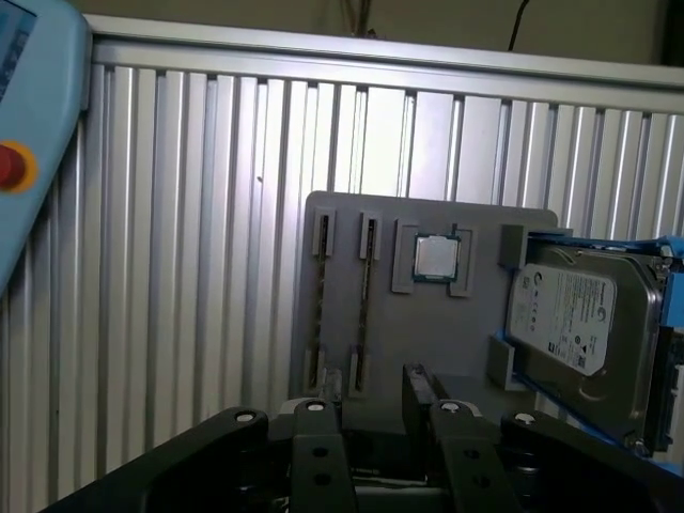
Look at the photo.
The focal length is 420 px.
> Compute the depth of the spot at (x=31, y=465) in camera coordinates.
~0.355 meters
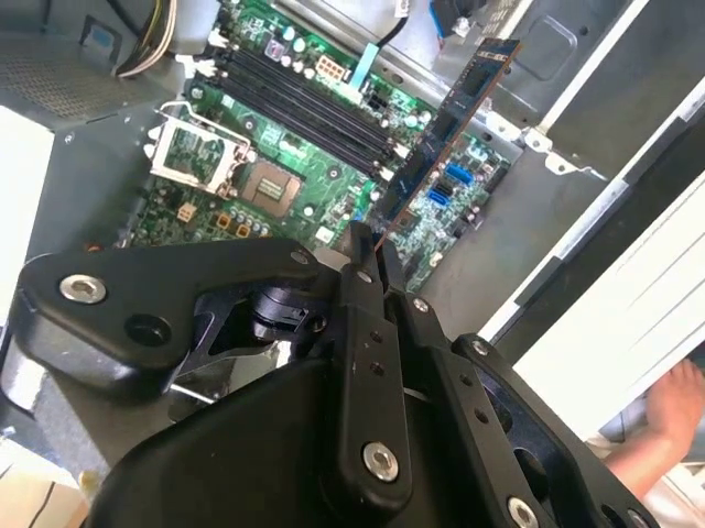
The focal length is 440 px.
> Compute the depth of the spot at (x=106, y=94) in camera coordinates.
~0.271 meters
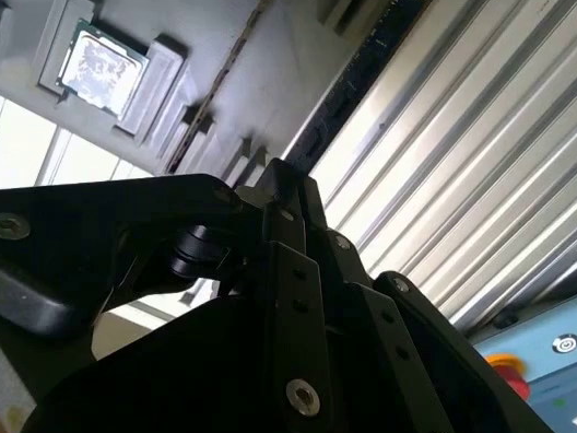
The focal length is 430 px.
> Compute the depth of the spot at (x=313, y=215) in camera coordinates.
~0.128 meters
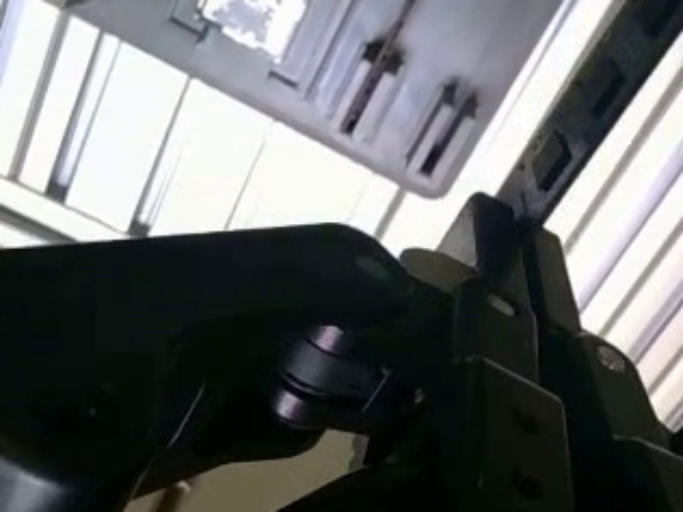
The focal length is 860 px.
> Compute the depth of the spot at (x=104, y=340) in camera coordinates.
~0.083 meters
